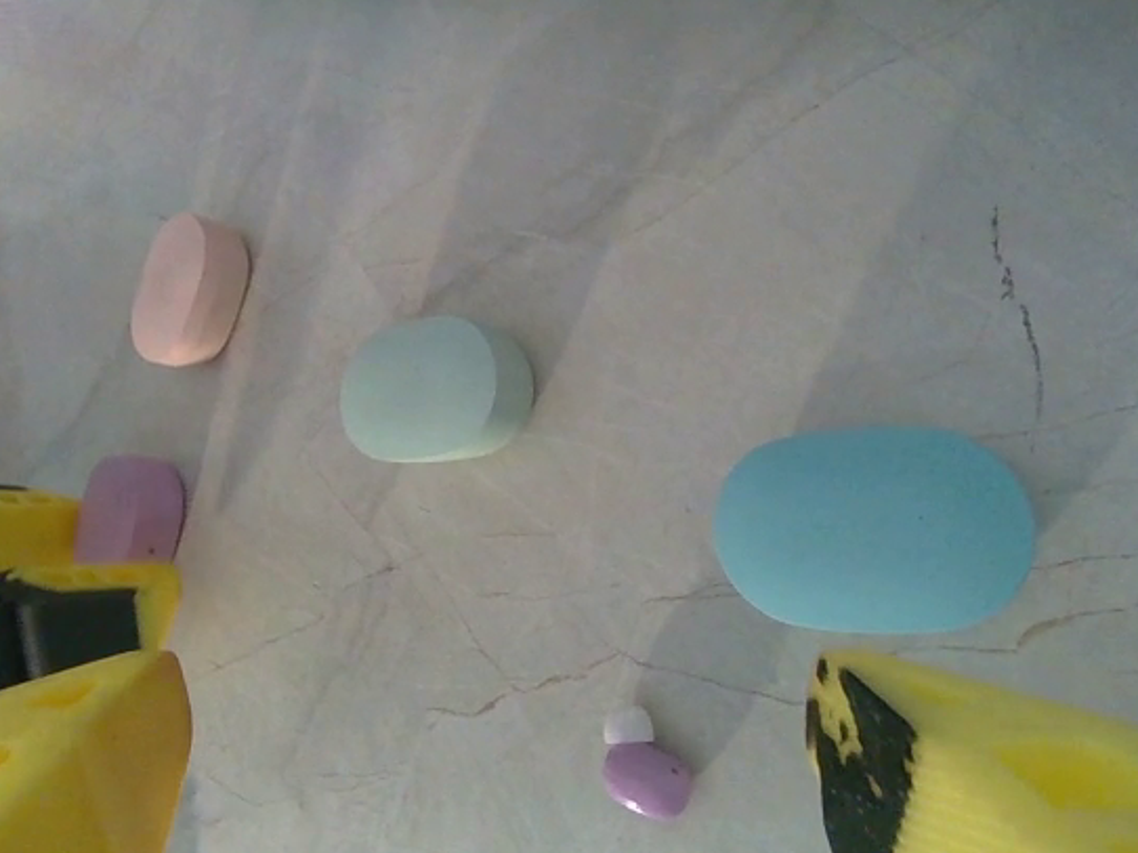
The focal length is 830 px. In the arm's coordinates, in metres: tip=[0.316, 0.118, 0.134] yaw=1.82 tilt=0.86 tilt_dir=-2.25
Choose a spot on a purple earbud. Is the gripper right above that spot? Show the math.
Purple earbud: at (647, 782)
Where the gripper would land: (768, 624)
Error right in the picture: about -0.036 m
Error up in the picture: about -0.038 m
Picture right, in the arm's axes = (cos(yaw), sin(yaw)) = (cos(1.82), sin(1.82)) = (-0.247, 0.969)
Picture up, in the arm's axes = (-sin(yaw), cos(yaw)) = (-0.969, -0.247)
Move = error right * picture right + error up * picture up = -0.036 * (-0.247, 0.969) + (-0.038) * (-0.969, -0.247) = (0.046, -0.025) m
New position = tip + move = (0.316, 0.118) + (0.046, -0.025) = (0.362, 0.093) m
Length of the move = sqrt(0.046^2 + (-0.025)^2) = 0.052 m
Lined up (within 0.02 m)? 0.052 >= 0.02, so no
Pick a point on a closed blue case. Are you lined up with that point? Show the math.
Closed blue case: at (872, 530)
Where the gripper would land: (768, 624)
Error right in the picture: about 0.022 m
Error up in the picture: about 0.019 m
Picture right, in the arm's axes = (cos(yaw), sin(yaw)) = (cos(1.82), sin(1.82)) = (-0.247, 0.969)
Picture up, in the arm's axes = (-sin(yaw), cos(yaw)) = (-0.969, -0.247)
Move = error right * picture right + error up * picture up = 0.022 * (-0.247, 0.969) + 0.019 * (-0.969, -0.247) = (-0.024, 0.017) m
New position = tip + move = (0.316, 0.118) + (-0.024, 0.017) = (0.292, 0.135) m
Length of the move = sqrt((-0.024)^2 + 0.017^2) = 0.029 m
Lined up (within 0.02 m)? 0.029 >= 0.02, so no
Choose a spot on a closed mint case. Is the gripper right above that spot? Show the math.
Closed mint case: at (435, 389)
Where the gripper would land: (768, 624)
Error right in the picture: about -0.086 m
Error up in the picture: about 0.060 m
Picture right, in the arm's axes = (cos(yaw), sin(yaw)) = (cos(1.82), sin(1.82)) = (-0.247, 0.969)
Picture up, in the arm's axes = (-sin(yaw), cos(yaw)) = (-0.969, -0.247)
Move = error right * picture right + error up * picture up = -0.086 * (-0.247, 0.969) + 0.060 * (-0.969, -0.247) = (-0.037, -0.098) m
New position = tip + move = (0.316, 0.118) + (-0.037, -0.098) = (0.279, 0.020) m
Length of the move = sqrt((-0.037)^2 + (-0.098)^2) = 0.105 m
Lined up (within 0.02 m)? 0.105 >= 0.02, so no
